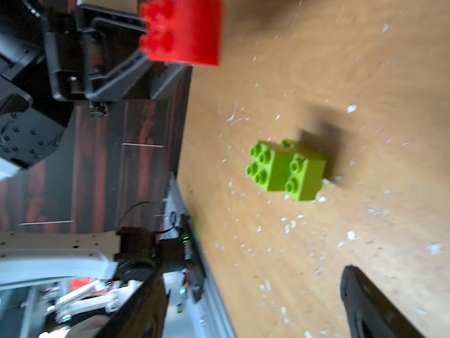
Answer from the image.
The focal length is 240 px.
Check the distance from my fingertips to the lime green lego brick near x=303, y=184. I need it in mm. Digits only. 99
